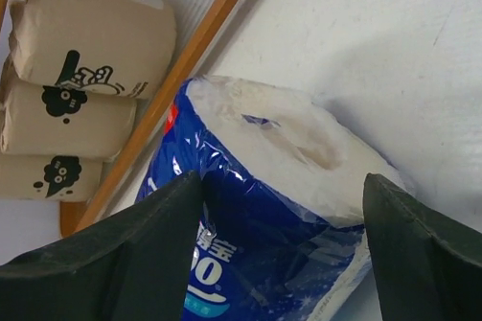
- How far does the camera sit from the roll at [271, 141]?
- around 15.4 cm
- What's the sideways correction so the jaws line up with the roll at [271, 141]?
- left: 0.4 cm
